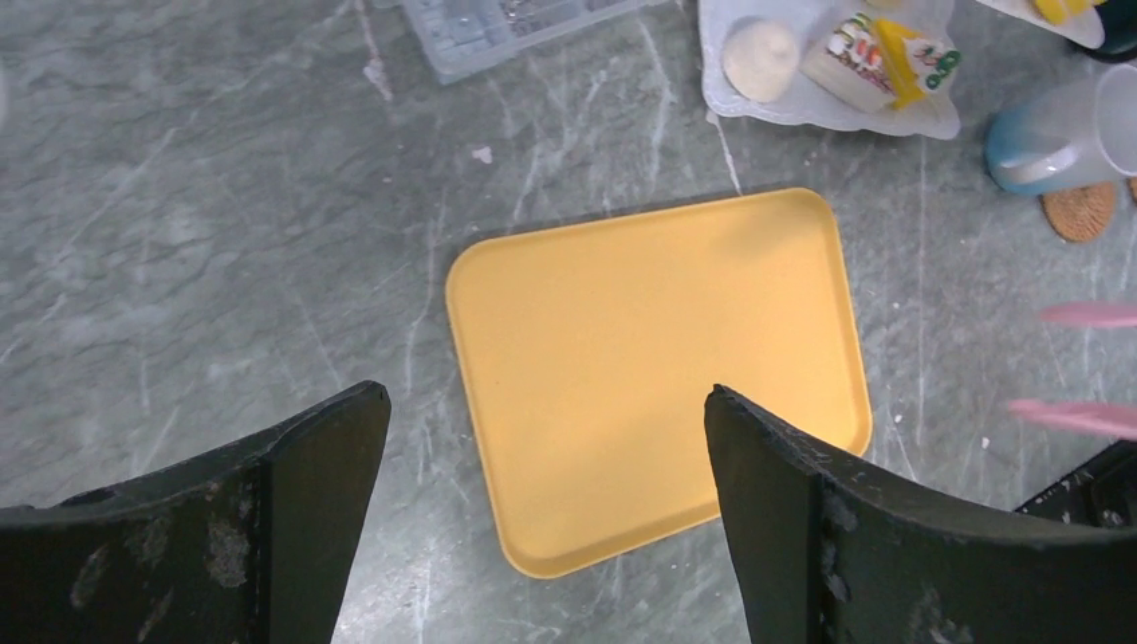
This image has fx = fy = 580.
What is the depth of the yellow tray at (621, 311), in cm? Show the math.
Physical size ~ 22.6 cm
Opposite edges: (631, 217), (696, 524)
Size in the image = sqrt((696 - 631)**2 + (524 - 217)**2) = 314 px
Distance from the camera = focal length * physical size / size in the image = 580 * 22.6 / 314 = 41.7 cm
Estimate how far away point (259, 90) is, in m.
0.335
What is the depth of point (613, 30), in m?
0.407
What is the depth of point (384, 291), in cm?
35.6
